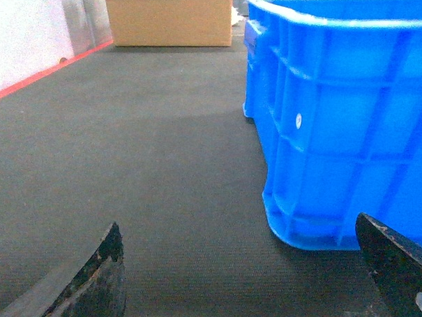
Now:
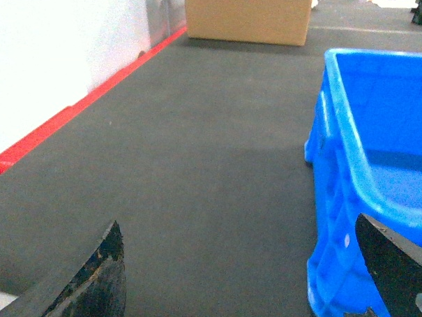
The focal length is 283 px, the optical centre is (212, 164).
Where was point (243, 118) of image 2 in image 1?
[177, 96]
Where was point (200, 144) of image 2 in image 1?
[131, 118]
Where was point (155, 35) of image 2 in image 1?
[77, 42]
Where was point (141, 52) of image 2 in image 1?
[63, 58]
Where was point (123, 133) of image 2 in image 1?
[38, 119]
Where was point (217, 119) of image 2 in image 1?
[150, 99]
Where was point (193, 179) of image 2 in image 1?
[124, 146]
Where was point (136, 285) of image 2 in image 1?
[51, 256]
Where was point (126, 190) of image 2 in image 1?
[40, 166]
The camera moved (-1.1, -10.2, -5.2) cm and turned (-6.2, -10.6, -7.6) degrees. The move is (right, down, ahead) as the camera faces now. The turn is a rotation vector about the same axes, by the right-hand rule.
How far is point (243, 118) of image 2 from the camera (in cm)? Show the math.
In image 1: (177, 96)
Lens distortion: small
Corrected for the turn = (177, 96) rotated by (6.2, 10.6, 7.6) degrees = (241, 62)
Shift in y = 62 - 118 = -56 px
Pixels from centre = 62 - 164 = -102 px
Depth = (focal length · move down - pixels from centre · move ahead) / shift = (283 · (-10.2) - (-102) · (-5.2)) / (-56) = (-2886.6 - 530.4) / (-56) = -3417 / (-56) = 61.0 cm
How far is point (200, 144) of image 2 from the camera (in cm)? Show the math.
In image 1: (131, 118)
Lens distortion: small
Corrected for the turn = (131, 118) rotated by (6.2, 10.6, 7.6) degrees = (193, 81)
Shift in y = 81 - 144 = -63 px
Pixels from centre = 81 - 164 = -83 px
Depth = (focal length · move down - pixels from centre · move ahead) / shift = (283 · (-10.2) - (-83) · (-5.2)) / (-63) = (-2886.6 - 431.6) / (-63) = -3318.2 / (-63) = 52.7 cm
